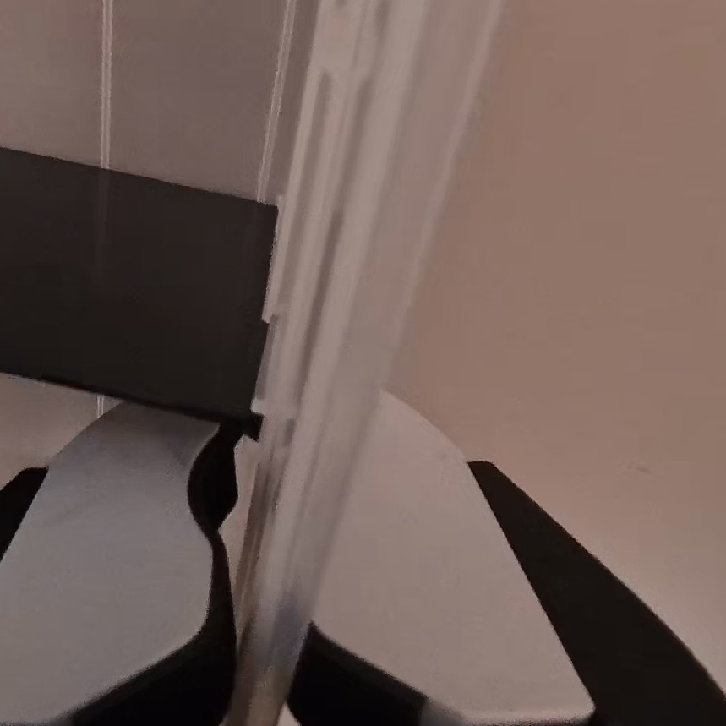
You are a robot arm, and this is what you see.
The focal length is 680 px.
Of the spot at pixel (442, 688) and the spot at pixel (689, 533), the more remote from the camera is the spot at pixel (689, 533).
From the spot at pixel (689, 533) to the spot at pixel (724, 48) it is 4.8 inches.
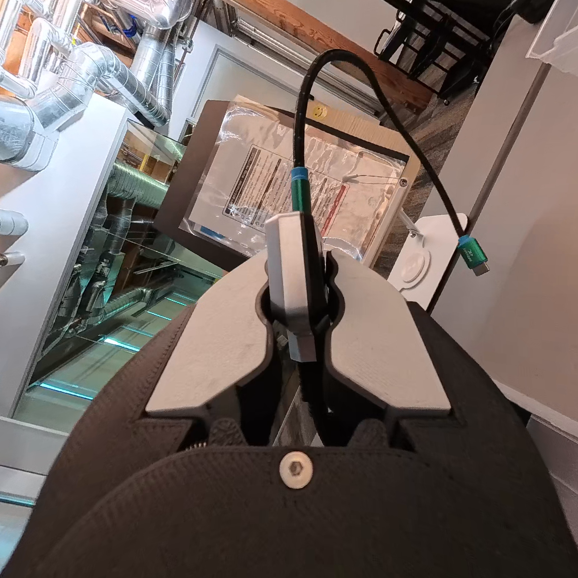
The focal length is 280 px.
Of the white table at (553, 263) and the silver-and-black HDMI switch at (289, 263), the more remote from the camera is the white table.
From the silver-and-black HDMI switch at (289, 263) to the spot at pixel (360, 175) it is 15.5 inches.
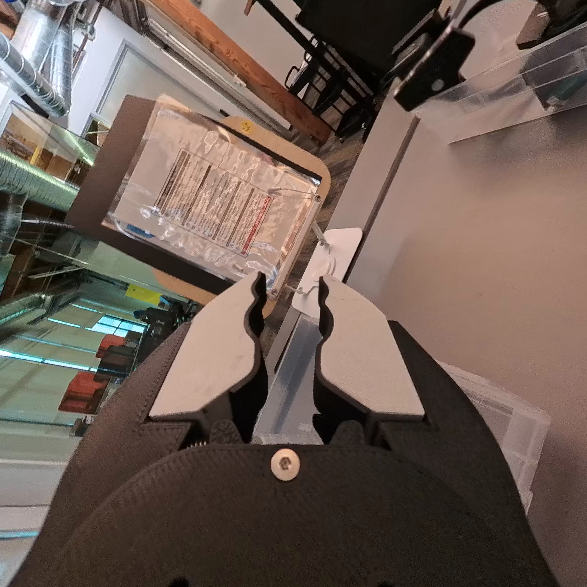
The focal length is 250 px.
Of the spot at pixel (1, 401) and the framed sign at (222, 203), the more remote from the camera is the spot at pixel (1, 401).
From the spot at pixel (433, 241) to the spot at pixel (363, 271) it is 5.3 inches.
